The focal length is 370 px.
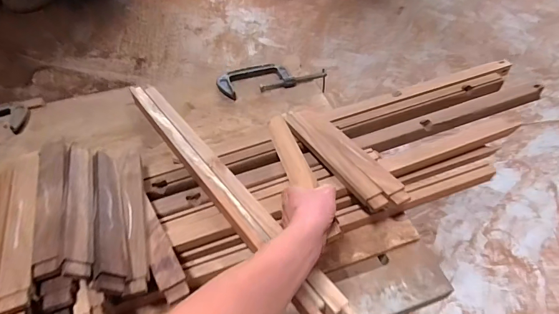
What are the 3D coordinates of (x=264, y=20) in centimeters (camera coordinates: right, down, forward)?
(-9.7, -90.2, 244.0)

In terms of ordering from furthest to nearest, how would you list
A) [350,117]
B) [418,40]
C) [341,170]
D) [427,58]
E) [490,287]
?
[418,40]
[427,58]
[490,287]
[350,117]
[341,170]

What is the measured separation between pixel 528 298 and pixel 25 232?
4.982ft

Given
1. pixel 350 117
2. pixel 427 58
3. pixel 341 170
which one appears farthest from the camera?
pixel 427 58

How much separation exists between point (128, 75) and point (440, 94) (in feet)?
6.02

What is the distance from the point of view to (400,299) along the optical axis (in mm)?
624

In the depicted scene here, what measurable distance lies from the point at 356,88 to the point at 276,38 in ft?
2.05

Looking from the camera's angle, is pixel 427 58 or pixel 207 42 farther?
pixel 207 42

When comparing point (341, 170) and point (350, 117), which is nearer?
point (341, 170)

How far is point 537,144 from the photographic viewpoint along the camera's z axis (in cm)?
174.4

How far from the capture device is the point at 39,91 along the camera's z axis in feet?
6.71

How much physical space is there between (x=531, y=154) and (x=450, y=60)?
0.73 m

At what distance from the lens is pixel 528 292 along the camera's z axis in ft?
4.34

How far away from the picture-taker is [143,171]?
0.73m

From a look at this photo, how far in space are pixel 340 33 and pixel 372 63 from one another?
1.142ft

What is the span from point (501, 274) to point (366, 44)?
1512 millimetres

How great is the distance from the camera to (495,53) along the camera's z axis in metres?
2.34

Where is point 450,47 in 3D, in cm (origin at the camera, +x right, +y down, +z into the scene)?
(104.4, -67.2, 224.8)

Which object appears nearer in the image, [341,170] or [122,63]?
[341,170]

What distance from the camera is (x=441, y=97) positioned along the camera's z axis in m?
0.88

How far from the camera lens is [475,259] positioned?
4.588ft

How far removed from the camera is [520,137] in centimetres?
174.3

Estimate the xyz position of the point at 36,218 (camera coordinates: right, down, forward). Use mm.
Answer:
(-366, 92, 555)
